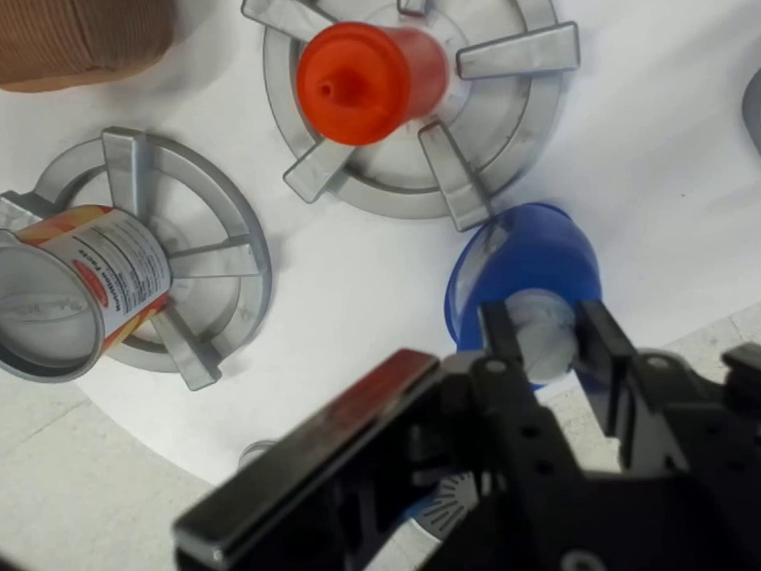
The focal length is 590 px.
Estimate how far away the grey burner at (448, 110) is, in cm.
26.2
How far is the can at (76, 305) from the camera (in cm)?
22.6
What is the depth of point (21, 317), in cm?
24.9
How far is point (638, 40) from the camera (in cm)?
24.5
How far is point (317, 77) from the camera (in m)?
0.17
